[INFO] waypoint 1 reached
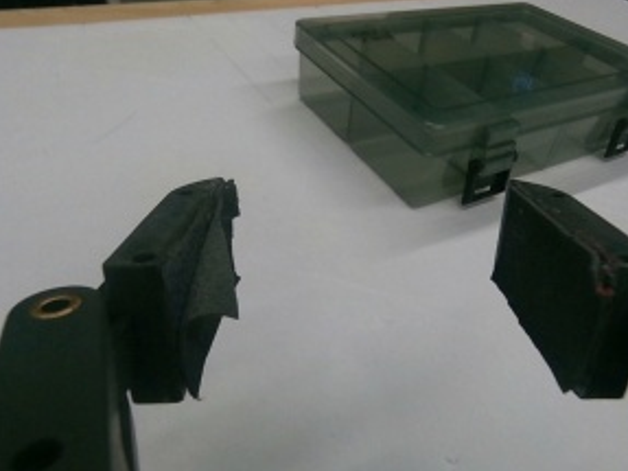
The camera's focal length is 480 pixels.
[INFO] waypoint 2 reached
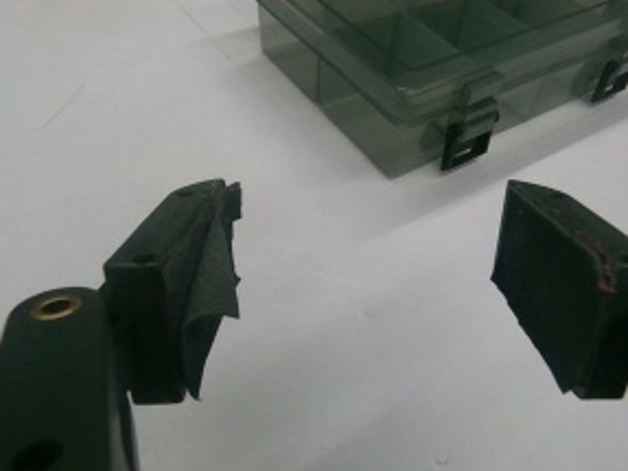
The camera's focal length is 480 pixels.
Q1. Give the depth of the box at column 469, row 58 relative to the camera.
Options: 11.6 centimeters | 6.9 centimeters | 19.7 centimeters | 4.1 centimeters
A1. 19.7 centimeters

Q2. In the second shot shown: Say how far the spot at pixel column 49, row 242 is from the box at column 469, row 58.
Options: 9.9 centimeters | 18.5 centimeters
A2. 18.5 centimeters

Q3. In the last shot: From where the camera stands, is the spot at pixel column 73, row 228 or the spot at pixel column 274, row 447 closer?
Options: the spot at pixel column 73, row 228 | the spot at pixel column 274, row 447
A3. the spot at pixel column 274, row 447

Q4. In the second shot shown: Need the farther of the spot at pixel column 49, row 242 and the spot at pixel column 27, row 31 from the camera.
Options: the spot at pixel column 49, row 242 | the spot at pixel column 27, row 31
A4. the spot at pixel column 27, row 31

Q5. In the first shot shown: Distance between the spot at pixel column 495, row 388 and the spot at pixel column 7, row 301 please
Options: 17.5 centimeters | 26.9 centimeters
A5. 17.5 centimeters

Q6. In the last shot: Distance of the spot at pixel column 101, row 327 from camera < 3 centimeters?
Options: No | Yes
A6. No

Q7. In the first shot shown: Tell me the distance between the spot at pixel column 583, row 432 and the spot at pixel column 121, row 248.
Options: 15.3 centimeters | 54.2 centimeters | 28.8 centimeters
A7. 15.3 centimeters

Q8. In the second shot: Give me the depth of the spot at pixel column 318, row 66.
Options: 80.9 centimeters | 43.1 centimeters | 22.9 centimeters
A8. 22.9 centimeters

